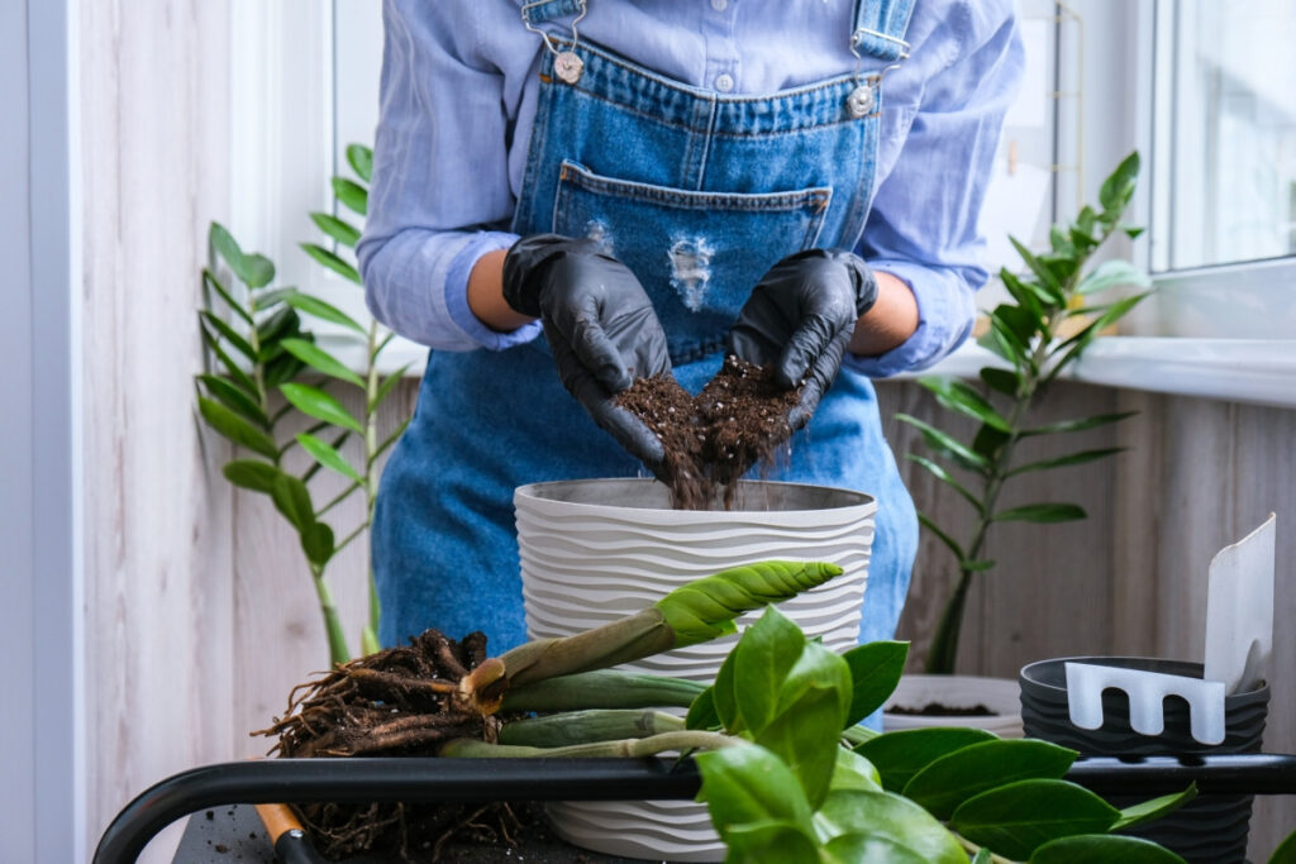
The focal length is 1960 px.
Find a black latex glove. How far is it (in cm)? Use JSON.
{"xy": [592, 328], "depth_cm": 123.2}
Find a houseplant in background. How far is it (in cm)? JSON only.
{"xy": [1018, 386], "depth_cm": 196.0}
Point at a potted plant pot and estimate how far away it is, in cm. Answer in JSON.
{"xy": [956, 703], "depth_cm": 190.4}
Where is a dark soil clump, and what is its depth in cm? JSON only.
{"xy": [713, 428], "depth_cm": 120.2}
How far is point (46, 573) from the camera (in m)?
1.499
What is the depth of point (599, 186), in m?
1.409
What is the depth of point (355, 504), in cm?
212.8
